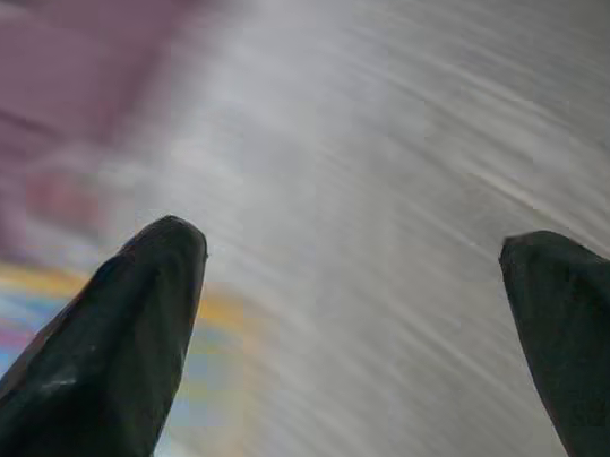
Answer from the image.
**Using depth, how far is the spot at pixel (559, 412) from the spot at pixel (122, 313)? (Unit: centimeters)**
7.4

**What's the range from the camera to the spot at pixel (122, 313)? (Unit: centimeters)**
6.5

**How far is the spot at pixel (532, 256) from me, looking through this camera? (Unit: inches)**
3.5

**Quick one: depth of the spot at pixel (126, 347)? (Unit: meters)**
0.064

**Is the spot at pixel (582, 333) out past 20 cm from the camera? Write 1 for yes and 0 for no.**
0

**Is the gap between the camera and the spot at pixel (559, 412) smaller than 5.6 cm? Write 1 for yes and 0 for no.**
0

